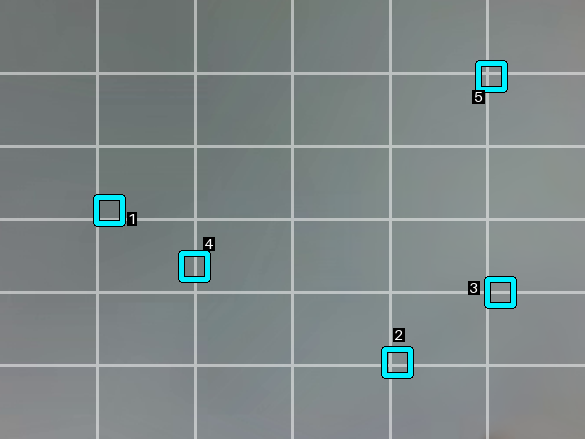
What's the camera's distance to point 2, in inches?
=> about 9.6 inches
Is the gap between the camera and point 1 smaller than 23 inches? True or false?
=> true
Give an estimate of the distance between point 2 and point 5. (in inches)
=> about 2.8 inches
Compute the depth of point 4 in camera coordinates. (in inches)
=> about 9.8 inches
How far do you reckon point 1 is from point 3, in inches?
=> about 3.7 inches
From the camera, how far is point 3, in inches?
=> about 9.6 inches
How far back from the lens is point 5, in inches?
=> about 9.9 inches
